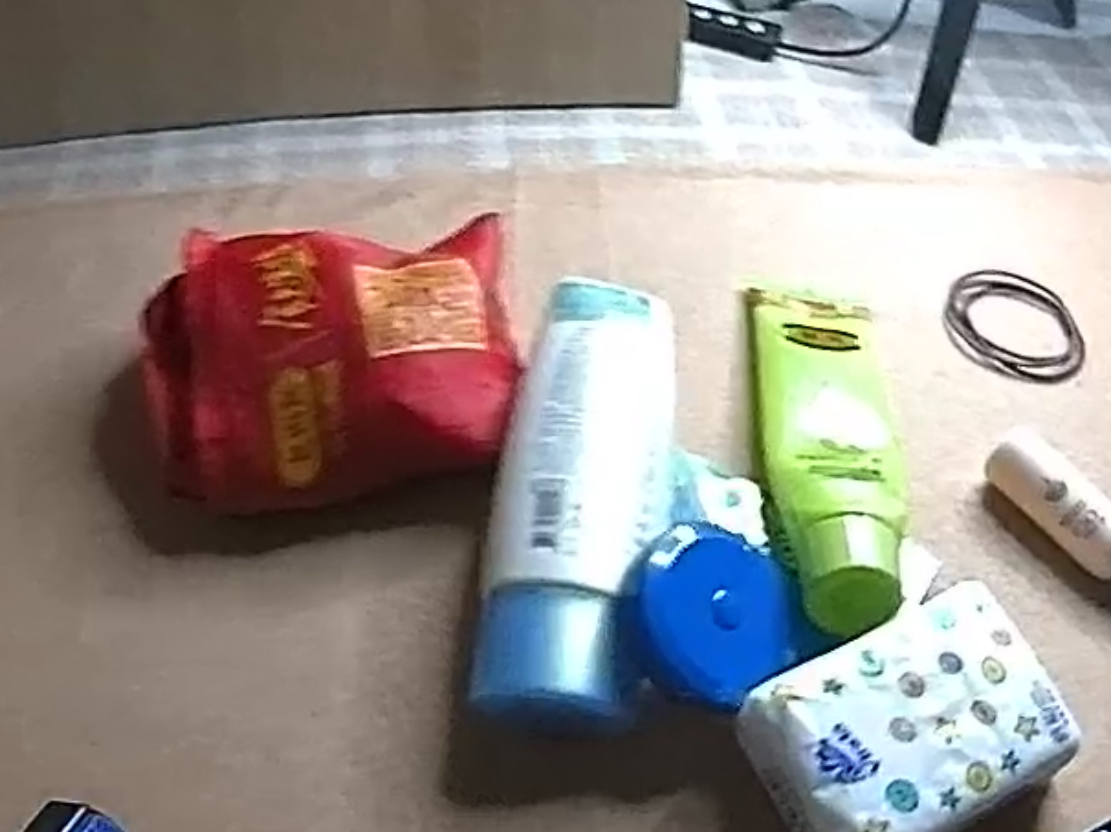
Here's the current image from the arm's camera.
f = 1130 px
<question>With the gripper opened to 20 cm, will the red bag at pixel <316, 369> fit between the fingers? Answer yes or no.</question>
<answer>yes</answer>
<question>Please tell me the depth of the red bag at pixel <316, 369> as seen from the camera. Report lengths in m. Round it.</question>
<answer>0.32</answer>
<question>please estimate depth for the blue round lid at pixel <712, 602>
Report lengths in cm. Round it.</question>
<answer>29</answer>
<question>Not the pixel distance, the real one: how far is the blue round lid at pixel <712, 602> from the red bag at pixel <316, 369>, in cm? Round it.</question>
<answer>13</answer>
